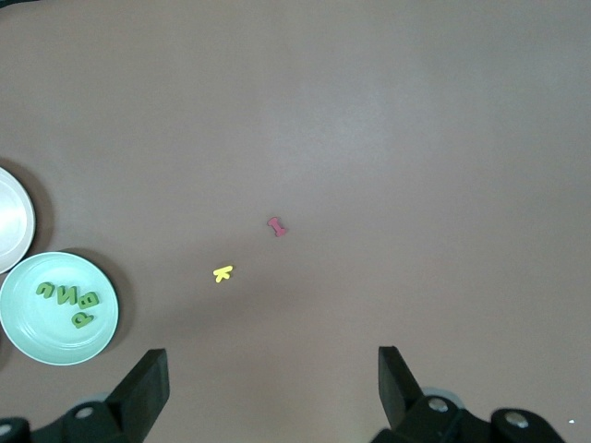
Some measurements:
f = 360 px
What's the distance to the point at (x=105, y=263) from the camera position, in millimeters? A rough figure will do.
Approx. 617 millimetres.
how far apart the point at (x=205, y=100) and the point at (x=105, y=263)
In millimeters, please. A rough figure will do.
Approx. 329 millimetres.
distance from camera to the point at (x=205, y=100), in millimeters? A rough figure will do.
Approx. 589 millimetres.
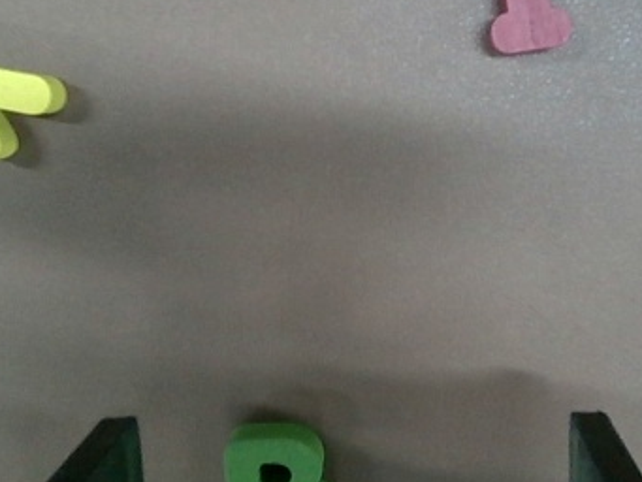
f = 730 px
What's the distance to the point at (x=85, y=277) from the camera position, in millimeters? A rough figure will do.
Approx. 176 millimetres.
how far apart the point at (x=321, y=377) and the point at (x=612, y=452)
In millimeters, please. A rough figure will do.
Approx. 69 millimetres.
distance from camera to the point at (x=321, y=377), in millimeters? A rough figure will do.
Approx. 175 millimetres.
